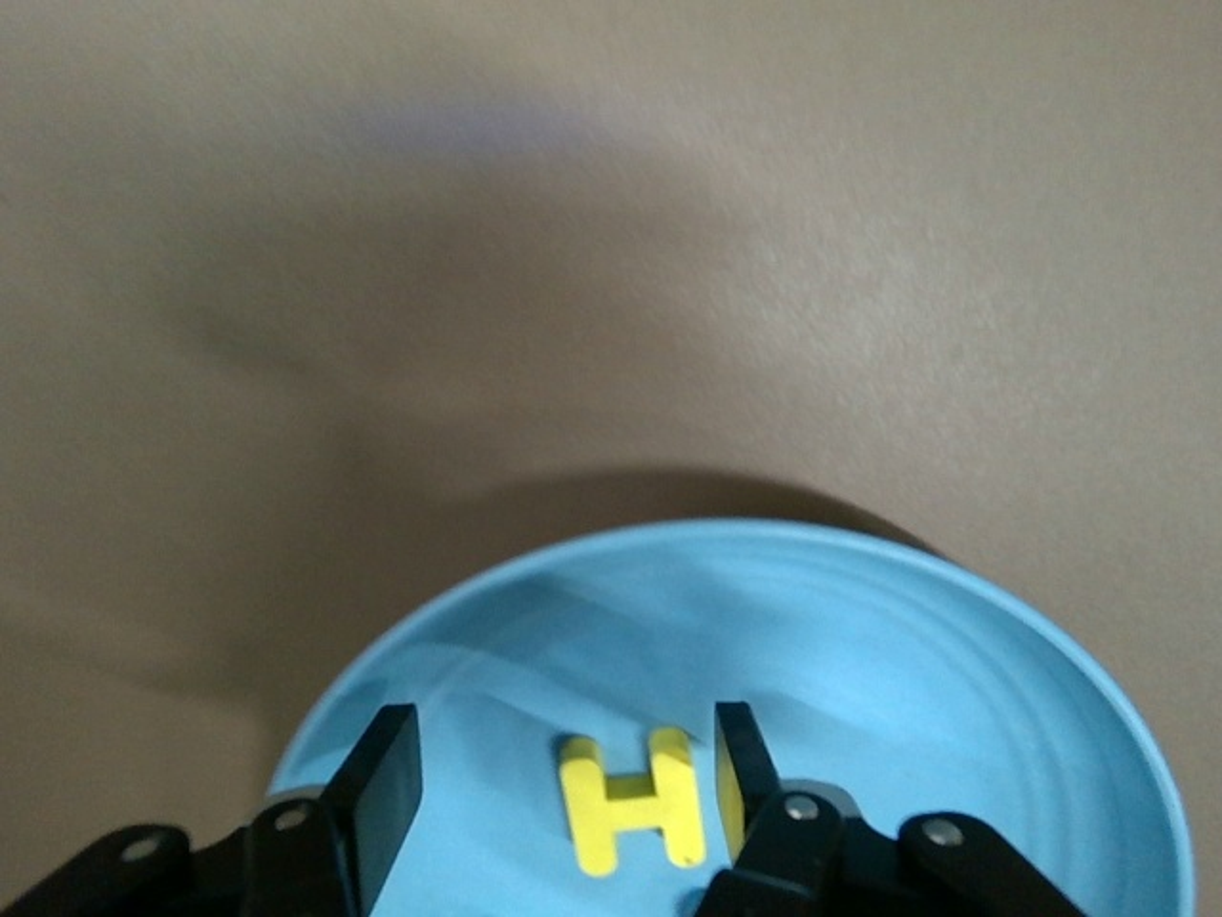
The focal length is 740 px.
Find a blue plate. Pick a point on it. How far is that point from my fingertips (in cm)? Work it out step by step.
Where the fingertips would meet: pixel (566, 730), depth ≈ 16.4 cm
Blue plate: pixel (902, 682), depth ≈ 15.6 cm
Ahead = object depth - fingertip depth = 15.6 - 16.4 = -0.8 cm
Right of the fingertips ≈ 7.1 cm
Down from the fingertips ≈ -1.3 cm
Distance = sqrt(ahead^2 + right^2 + down^2) = sqrt((-0.8)^2 + 7.1^2 + (-1.3)^2) = 7.3 cm
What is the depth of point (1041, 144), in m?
0.138
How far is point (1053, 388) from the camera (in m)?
0.149
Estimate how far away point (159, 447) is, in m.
0.154
